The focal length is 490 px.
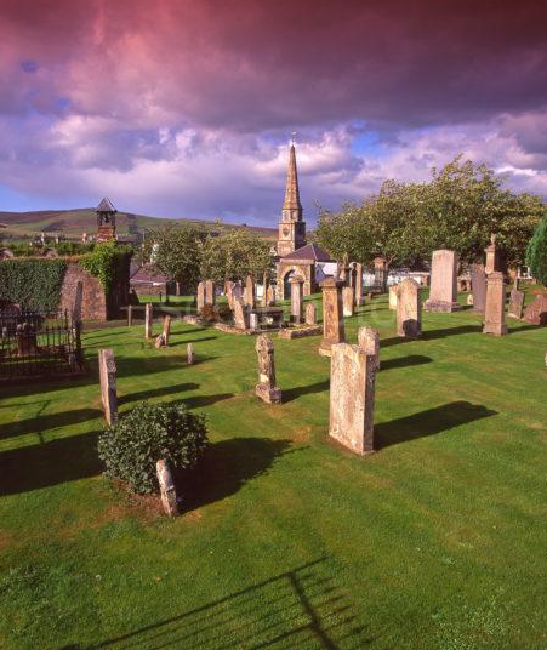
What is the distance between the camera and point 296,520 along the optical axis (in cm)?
771

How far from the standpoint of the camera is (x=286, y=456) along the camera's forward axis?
9.96m

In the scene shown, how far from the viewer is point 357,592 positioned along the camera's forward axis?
20.1ft

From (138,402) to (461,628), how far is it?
10349mm

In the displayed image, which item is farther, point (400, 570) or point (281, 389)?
point (281, 389)

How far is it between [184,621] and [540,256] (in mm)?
35528

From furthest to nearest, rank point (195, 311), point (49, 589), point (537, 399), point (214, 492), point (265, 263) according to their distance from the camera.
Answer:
point (265, 263), point (195, 311), point (537, 399), point (214, 492), point (49, 589)

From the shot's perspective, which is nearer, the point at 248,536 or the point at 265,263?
the point at 248,536

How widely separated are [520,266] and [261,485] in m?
45.3

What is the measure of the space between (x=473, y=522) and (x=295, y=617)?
10.6ft

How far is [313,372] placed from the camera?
16.0m

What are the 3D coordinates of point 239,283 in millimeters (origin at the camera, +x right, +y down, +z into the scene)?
(-2840, -3527, 41297)

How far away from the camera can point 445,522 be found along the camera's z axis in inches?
294

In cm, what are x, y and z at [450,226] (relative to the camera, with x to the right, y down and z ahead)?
(1488, -832, 4103)

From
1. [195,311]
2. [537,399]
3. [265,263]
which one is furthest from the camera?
[265,263]

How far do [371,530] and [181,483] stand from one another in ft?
11.1

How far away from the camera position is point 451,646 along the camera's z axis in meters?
5.29

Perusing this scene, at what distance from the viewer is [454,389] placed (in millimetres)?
13647

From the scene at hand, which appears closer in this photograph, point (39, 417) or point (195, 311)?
point (39, 417)

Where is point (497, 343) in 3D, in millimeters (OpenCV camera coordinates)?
(8640, 717, 18899)

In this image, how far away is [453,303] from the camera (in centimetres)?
2664

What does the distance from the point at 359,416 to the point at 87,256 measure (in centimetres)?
2874

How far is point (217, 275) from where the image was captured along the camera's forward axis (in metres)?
48.8
